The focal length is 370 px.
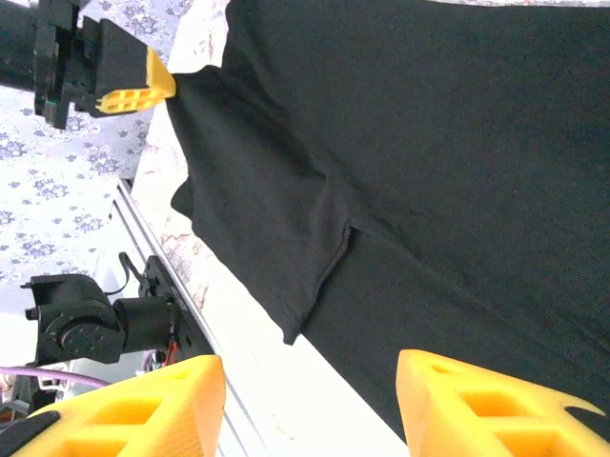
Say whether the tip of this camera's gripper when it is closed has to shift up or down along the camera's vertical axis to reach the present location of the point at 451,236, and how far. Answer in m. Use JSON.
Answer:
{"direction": "up", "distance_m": 0.031}

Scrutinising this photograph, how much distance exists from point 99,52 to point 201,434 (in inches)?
11.59

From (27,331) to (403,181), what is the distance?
1.147ft

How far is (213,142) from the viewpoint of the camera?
0.35m

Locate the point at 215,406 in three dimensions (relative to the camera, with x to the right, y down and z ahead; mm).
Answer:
(-21, 42, 87)

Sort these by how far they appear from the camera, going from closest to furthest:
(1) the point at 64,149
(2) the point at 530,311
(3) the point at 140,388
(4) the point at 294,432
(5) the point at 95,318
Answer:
(3) the point at 140,388 < (2) the point at 530,311 < (4) the point at 294,432 < (5) the point at 95,318 < (1) the point at 64,149

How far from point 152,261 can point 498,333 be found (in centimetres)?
43.7

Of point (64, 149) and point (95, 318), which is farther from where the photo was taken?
point (64, 149)

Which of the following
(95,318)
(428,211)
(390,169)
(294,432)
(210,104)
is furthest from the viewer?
(95,318)

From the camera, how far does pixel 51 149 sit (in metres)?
0.56

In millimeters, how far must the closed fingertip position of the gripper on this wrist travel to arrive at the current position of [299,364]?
220

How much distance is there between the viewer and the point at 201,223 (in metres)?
0.40

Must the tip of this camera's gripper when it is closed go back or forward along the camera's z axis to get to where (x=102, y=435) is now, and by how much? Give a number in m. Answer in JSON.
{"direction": "back", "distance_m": 0.035}

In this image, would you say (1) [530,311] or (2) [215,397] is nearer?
(2) [215,397]

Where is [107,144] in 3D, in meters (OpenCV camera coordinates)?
(-0.321, -0.137, 0.596)

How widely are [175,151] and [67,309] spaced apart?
0.771 feet

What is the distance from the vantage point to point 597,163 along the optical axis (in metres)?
0.17

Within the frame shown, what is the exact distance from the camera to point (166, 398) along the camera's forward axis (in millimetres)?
69

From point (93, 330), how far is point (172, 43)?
443 mm

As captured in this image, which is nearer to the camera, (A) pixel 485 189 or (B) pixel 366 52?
(A) pixel 485 189

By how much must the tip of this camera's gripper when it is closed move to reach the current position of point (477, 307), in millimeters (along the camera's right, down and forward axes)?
(94, 8, 111)

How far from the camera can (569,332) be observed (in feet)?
0.57

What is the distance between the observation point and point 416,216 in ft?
0.77

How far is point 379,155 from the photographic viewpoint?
25.8 centimetres

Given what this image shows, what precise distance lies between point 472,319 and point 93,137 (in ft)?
1.97

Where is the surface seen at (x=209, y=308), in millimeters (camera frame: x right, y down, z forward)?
(-106, 87, 405)

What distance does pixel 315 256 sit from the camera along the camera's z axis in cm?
29.6
